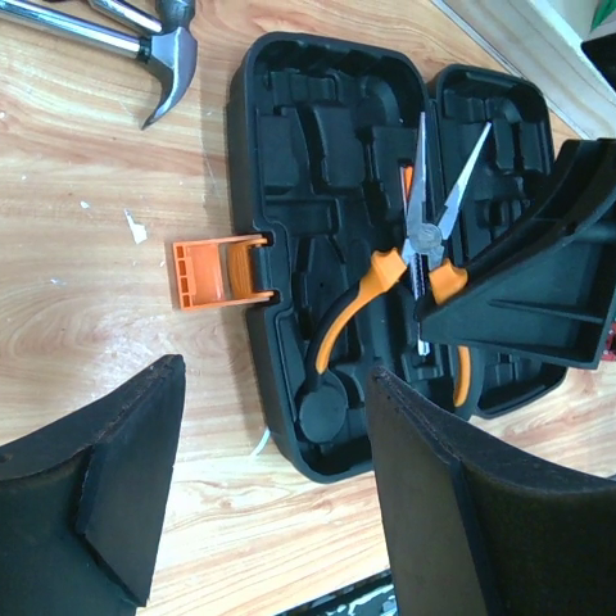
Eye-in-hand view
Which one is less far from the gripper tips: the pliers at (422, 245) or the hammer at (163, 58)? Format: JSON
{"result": "pliers"}
